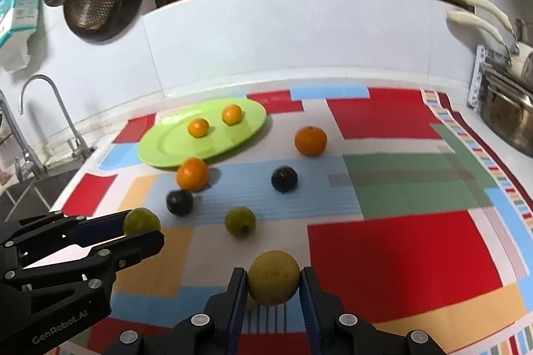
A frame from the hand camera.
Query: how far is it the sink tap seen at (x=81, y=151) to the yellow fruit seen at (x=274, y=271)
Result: 575 mm
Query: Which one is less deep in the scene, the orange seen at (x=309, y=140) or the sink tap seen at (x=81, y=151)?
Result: the orange
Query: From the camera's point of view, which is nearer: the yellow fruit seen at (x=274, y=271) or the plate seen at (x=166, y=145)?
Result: the yellow fruit
